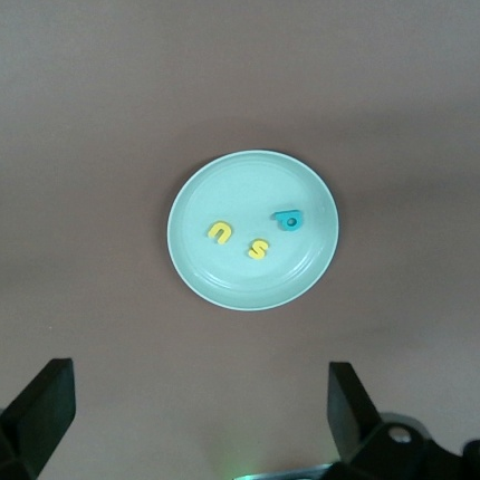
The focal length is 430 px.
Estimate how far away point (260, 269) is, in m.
0.54
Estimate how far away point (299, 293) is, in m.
0.53
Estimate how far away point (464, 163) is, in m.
0.51
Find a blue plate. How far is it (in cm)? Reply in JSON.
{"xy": [237, 194], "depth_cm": 50.2}
